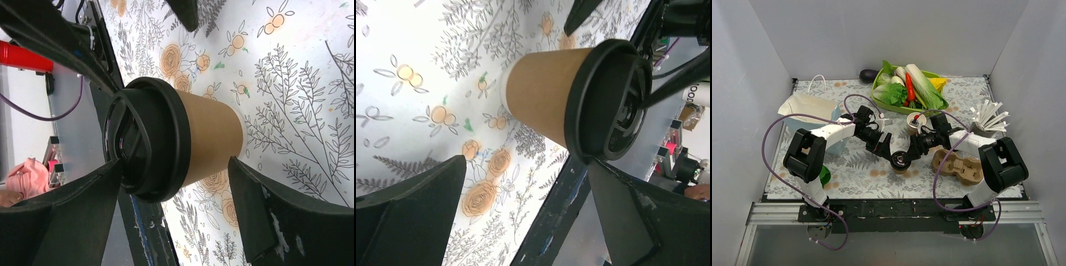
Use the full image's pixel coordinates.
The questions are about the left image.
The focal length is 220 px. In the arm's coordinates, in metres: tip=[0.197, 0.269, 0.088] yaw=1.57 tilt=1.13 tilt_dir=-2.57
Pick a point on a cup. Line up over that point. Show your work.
Cup: pixel (213, 133)
Going straight down, the gripper lands at: (175, 163)
Error right in the image ≈ 0.014 m
Error up in the image ≈ 0.021 m
Image right, in the arm's axes = (cos(yaw), sin(yaw)) = (cos(1.57), sin(1.57)) = (0.001, 1.000)
Image up, in the arm's axes = (-sin(yaw), cos(yaw)) = (-1.000, 0.001)
Move = error right × image right + error up × image up = 0.014 × (0.001, 1.000) + 0.021 × (-1.000, 0.001) = (-0.021, 0.014) m
New position = tip + move = (0.197, 0.269) + (-0.021, 0.014) = (0.176, 0.283) m
Distance to move = √((-0.021)² + 0.014²) = 0.025 m
Lined up before moving (within 0.02 m)? 0.025 ≥ 0.02, so no
